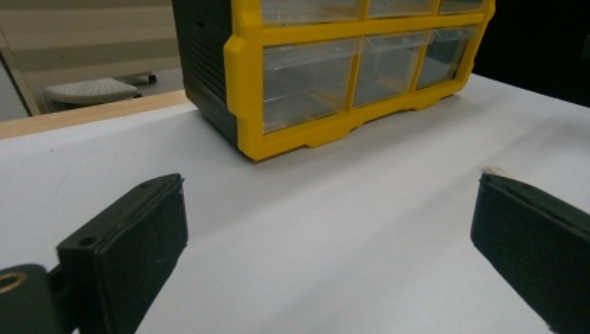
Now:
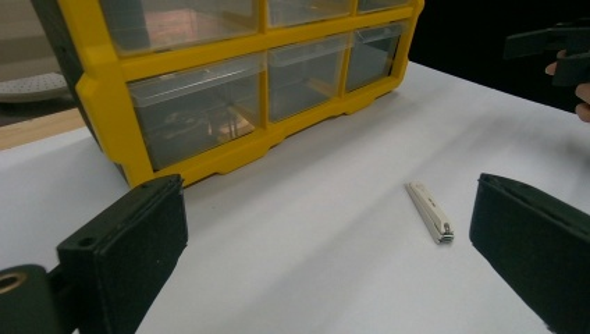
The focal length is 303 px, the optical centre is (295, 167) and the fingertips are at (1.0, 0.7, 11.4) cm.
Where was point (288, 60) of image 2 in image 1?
[381, 47]
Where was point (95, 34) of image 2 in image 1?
[251, 1]
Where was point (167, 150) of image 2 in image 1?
[272, 118]
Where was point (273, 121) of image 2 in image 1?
[355, 106]
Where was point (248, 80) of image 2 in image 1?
[336, 67]
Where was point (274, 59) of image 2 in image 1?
[369, 44]
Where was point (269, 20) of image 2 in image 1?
[368, 10]
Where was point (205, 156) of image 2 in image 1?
[300, 128]
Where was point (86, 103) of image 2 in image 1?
[230, 60]
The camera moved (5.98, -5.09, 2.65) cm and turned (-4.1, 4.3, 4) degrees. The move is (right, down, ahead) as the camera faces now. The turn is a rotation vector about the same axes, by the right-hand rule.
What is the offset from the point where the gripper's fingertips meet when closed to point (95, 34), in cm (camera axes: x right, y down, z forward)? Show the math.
In image 1: (251, 1)
Lens distortion: small
Without the rotation = (251, 1) rotated by (4.1, -4.3, -4) degrees = (212, -27)
Shift in x = 212 − 95 = 117 px
Pixels from centre = 212 − 295 = -83 px
Depth = (focal length × move right − pixels from centre × move ahead) ÷ shift = (303 × 5.98 − (-83) × 2.65) ÷ 117 = (1811.94 − (-219.95)) ÷ 117 = 2031.89 ÷ 117 = 17.4 cm
Right of the camera = (x − centre x) × depth ÷ focal length = (95 − 295) × 17.4 ÷ 303 = -11.5 cm
Down from the camera = (y − centre y) × depth ÷ focal length = (34 − 167) × 17.4 ÷ 303 = -7.6 cm
From the fingertips = (right, down, depth) − fingertips = (-11.5, -7.6, 17.4) − (1.0, 0.7, 11.4) = (-12.5, -8.3, 6.0) cm
Would the fingertips close on that exact spot? no
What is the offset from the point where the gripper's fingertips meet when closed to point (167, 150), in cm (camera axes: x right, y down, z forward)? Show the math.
In image 1: (272, 118)
Lens distortion: small
Without the rotation = (272, 118) rotated by (4.1, -4.3, -4) degrees = (244, 97)
Shift in x = 244 − 167 = 77 px
Pixels from centre = 244 − 295 = -51 px
Depth = (focal length × move right − pixels from centre × move ahead) ÷ shift = (303 × 5.98 − (-51) × 2.65) ÷ 77 = (1811.94 − (-135.15)) ÷ 77 = 1947.09 ÷ 77 = 25.3 cm
Right of the camera = (x − centre x) × depth ÷ focal length = (167 − 295) × 25.3 ÷ 303 = -10.7 cm
Down from the camera = (y − centre y) × depth ÷ focal length = (150 − 167) × 25.3 ÷ 303 = -1.4 cm
From the fingertips = (right, down, depth) − fingertips = (-10.7, -1.4, 25.3) − (1.0, 0.7, 11.4) = (-11.7, -2.1, 13.9) cm
Would the fingertips close on that exact spot? no
